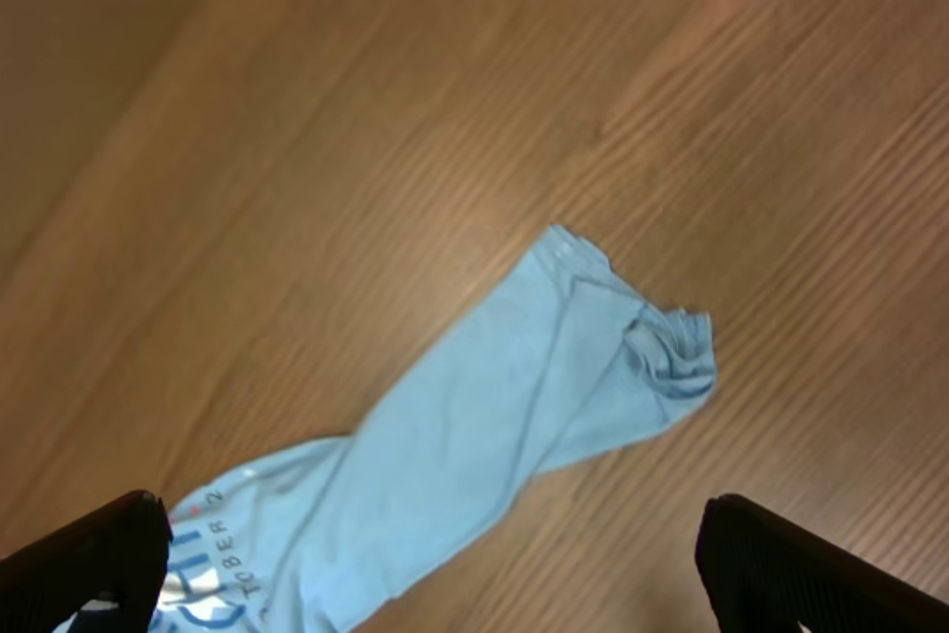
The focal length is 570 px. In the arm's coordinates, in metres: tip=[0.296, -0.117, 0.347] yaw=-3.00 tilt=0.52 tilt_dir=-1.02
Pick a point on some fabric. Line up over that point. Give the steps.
Fabric: at (568, 370)
Spot straight below the gripper: (534, 381)
Error right in the image ≈ 0.025 m
Error up in the image ≈ 0.010 m
Image right, in the arm's axes = (cos(yaw), sin(yaw)) = (cos(-3.00), sin(-3.00)) = (-0.990, -0.141)
Image up, in the arm's axes = (-sin(yaw), cos(yaw)) = (0.141, -0.990)
Move = error right × image right + error up × image up = 0.025 × (-0.990, -0.141) + 0.010 × (0.141, -0.990) = (-0.023, -0.013) m
New position = tip + move = (0.296, -0.117) + (-0.023, -0.013) = (0.273, -0.130) m
Length of the move = √((-0.023)² + (-0.013)²) = 0.026 m
Lined up before the move (within 0.02 m)? 0.026 ≥ 0.02, so no
